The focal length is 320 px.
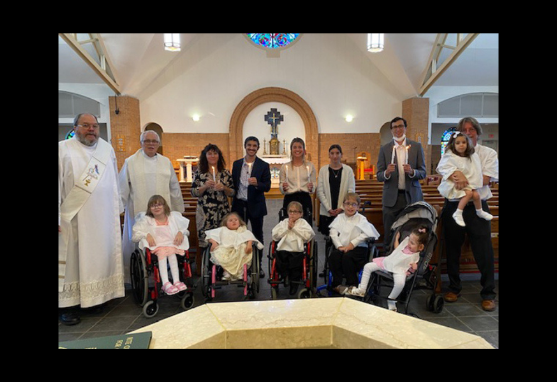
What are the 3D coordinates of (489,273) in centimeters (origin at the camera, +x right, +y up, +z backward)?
(189, -74, -284)

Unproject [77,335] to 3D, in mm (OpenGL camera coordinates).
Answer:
(-1607, -1152, -2533)

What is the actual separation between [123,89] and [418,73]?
32.9 feet

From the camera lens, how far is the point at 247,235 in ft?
10.1

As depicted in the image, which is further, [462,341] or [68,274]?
[68,274]

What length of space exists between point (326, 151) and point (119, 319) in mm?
10413

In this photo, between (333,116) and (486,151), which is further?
(333,116)

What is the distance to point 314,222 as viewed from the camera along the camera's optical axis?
23.1ft

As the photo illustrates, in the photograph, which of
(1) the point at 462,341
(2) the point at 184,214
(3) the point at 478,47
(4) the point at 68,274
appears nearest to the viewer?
(1) the point at 462,341

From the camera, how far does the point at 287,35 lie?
480 inches

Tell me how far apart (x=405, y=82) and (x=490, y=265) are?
32.5ft

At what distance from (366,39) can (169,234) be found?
10429mm

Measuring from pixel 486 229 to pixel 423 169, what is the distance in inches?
31.6

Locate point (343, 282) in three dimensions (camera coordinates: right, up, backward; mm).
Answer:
(731, -1021, -3547)

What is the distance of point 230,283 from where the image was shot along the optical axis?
112 inches

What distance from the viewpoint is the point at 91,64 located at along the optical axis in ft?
28.6

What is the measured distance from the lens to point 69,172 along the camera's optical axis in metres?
2.74

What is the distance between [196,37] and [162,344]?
11873 millimetres

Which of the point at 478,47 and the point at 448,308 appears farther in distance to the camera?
the point at 478,47

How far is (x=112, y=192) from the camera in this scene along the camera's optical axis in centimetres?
295

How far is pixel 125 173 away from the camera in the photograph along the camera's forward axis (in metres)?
3.23

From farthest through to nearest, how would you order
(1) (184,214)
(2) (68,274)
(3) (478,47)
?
(3) (478,47), (1) (184,214), (2) (68,274)

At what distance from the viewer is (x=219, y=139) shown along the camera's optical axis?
1218 centimetres
